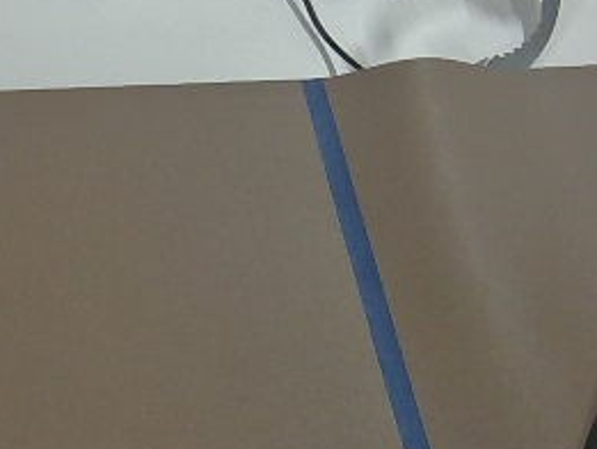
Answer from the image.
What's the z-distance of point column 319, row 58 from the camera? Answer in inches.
Approx. 24.3 inches
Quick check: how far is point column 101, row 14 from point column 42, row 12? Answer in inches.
Approx. 1.3 inches
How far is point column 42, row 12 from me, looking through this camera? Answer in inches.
Approx. 22.9 inches
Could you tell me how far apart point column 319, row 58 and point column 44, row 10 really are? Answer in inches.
Approx. 6.2 inches
